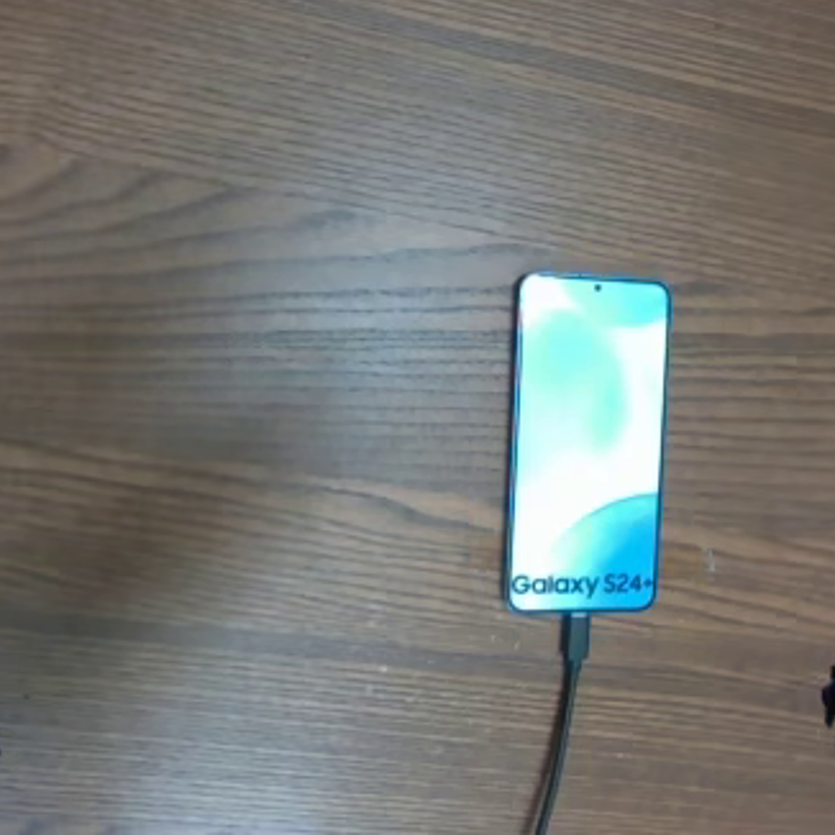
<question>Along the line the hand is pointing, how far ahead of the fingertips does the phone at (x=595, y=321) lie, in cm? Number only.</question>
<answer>28.7</answer>
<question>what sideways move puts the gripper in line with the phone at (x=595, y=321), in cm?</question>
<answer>9.6 right</answer>
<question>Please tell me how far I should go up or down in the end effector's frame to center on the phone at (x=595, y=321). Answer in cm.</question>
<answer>7.5 down</answer>
